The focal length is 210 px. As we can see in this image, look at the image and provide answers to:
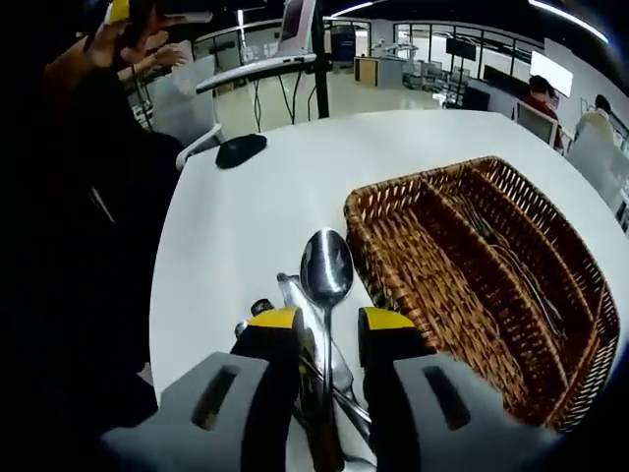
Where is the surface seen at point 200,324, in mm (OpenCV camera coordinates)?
(-108, 90, 139)

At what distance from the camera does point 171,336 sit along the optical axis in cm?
12.8

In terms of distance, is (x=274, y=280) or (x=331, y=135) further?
(x=331, y=135)

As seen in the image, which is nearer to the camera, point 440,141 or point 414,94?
point 440,141

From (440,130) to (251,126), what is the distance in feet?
8.32

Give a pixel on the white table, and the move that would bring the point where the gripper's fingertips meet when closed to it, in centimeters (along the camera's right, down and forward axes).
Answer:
(246,216), offset (-10.4, -6.0, 10.4)

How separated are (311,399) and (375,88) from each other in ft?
16.09

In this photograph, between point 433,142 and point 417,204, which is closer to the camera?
point 417,204

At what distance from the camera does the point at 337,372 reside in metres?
0.12

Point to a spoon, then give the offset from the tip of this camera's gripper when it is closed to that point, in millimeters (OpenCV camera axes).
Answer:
(326,270), offset (-10, -18, 25)

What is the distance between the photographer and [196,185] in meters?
0.29

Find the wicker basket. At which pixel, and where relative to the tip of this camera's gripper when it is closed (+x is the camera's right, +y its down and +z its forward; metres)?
(393, 211), offset (0.059, -0.065, 0.079)

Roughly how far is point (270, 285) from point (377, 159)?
9.61 inches

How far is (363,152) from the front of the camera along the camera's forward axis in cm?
32.7

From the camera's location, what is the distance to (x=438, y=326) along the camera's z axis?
12.8cm

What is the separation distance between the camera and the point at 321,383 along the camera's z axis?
0.11 m

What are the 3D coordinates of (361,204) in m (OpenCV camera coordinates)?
(0.031, -0.015, 0.181)

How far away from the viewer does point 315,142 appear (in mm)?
364

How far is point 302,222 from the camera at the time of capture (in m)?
0.22

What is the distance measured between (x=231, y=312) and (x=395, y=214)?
0.601ft
